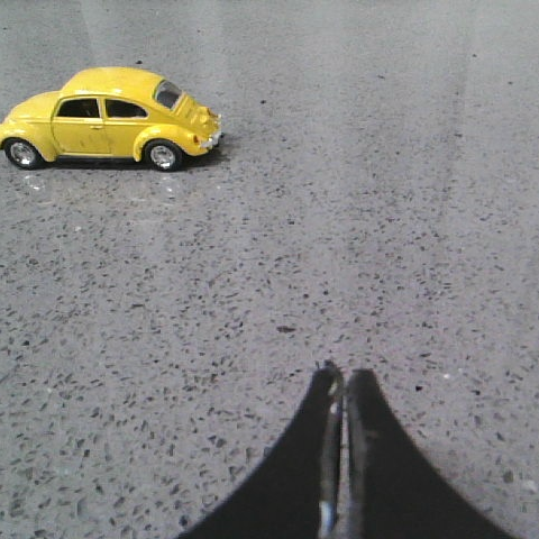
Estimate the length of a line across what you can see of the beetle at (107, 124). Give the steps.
Real size ≈ 4.7 cm
Edge pixels: (107, 158), (108, 67)
Size in pixels = sqrt((108 - 107)^2 + (158 - 67)^2) = 91 px
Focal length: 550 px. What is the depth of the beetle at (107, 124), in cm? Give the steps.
Distance from the camera = focal length * real size / size in pixels = 550 * 4.7 / 91 = 28.4 cm
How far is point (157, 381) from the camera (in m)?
0.173
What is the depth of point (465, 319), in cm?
19.7
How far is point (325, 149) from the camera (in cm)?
30.2
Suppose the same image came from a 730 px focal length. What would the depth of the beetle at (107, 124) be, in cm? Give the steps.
Distance from the camera = focal length * real size / size in pixels = 730 * 4.7 / 91 = 37.7 cm
